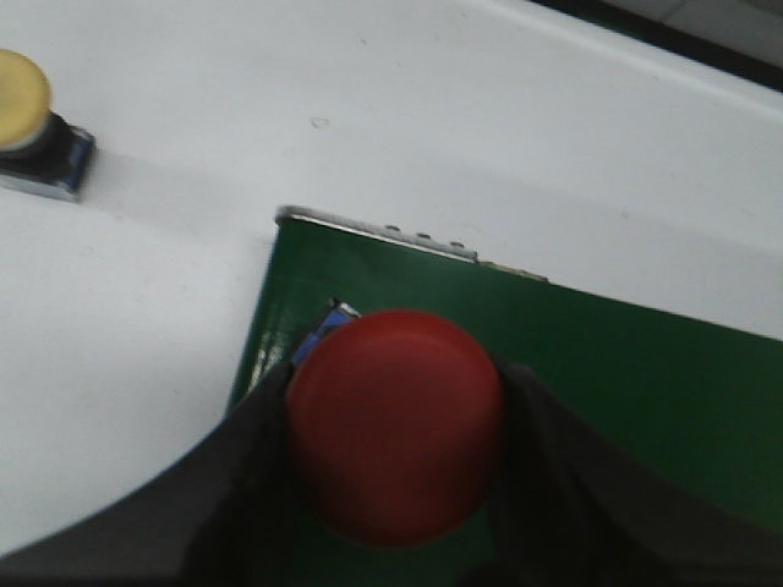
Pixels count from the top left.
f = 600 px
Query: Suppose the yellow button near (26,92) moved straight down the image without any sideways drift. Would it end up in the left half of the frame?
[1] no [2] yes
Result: 2
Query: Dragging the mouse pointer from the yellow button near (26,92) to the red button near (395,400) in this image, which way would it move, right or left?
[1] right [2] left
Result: 1
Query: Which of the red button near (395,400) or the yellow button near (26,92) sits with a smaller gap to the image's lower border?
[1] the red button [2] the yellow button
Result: 1
